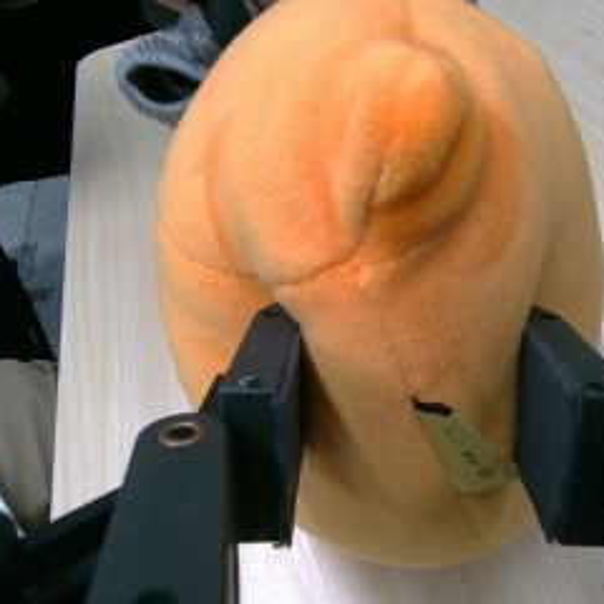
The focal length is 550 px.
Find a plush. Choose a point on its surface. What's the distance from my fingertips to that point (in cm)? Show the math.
Where the fingertips would meet: pixel (393, 334), depth ≈ 11.2 cm
Plush: pixel (383, 252), depth ≈ 8.1 cm
Forward = object depth - fingertip depth = 8.1 - 11.2 = -3.1 cm
Right of the fingertips ≈ -0.4 cm
Down from the fingertips ≈ -1.4 cm
Total distance = sqrt(forward^2 + right^2 + down^2) = sqrt((-3.1)^2 + (-0.4)^2 + (-1.4)^2) = 3.4 cm
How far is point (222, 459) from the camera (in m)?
0.063
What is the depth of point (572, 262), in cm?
11.6
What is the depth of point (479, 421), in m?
0.090
